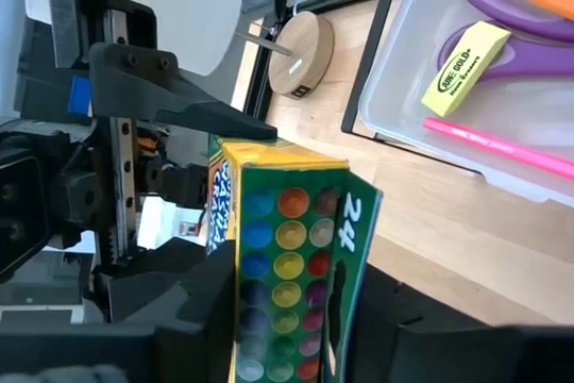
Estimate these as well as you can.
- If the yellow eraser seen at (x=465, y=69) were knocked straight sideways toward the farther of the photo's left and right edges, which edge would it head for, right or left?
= left
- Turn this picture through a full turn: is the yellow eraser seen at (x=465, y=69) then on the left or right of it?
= right
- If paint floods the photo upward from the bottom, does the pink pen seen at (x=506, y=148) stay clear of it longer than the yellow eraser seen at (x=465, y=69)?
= no
